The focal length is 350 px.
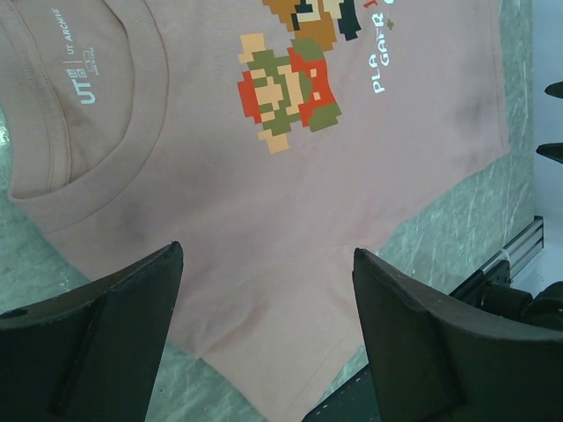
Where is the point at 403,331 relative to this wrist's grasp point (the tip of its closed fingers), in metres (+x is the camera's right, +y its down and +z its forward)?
(0.038, 0.013, -0.060)

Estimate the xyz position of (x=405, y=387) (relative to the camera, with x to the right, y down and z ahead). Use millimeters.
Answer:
(32, 45, 88)

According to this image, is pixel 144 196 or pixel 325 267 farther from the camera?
pixel 325 267

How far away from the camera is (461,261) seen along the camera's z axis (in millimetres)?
521

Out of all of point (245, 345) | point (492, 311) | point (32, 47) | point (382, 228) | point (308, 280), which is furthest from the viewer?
point (492, 311)

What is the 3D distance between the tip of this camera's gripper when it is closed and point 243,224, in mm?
138

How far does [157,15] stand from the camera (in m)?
0.230

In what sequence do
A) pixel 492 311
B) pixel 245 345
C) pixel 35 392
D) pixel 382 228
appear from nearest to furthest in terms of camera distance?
pixel 35 392 < pixel 245 345 < pixel 382 228 < pixel 492 311

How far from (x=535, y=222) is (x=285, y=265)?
0.644 meters

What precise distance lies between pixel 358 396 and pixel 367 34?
0.399 metres

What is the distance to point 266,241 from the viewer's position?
0.989ft

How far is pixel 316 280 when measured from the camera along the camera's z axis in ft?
1.118

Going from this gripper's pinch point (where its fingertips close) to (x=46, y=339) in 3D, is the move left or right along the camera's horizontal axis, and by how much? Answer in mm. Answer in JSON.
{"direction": "left", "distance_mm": 38}

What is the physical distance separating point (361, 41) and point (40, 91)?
28.6 centimetres

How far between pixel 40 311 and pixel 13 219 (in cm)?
15.5

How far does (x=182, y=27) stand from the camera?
0.241m

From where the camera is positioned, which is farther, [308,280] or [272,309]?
[308,280]

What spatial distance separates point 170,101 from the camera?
0.241m

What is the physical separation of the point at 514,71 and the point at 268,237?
1.799 feet

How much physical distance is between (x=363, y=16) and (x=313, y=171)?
171 millimetres

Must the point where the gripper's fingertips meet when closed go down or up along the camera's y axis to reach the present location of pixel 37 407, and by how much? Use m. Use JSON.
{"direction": "down", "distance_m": 0.020}

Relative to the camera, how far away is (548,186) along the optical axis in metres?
0.683

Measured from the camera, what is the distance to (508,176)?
0.596 metres

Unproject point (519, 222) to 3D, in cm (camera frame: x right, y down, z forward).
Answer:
(45.5, 1.8, 64.9)

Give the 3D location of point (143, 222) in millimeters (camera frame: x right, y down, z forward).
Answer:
(-95, 7, 238)

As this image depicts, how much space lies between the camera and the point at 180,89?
24.4cm

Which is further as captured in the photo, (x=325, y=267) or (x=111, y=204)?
(x=325, y=267)
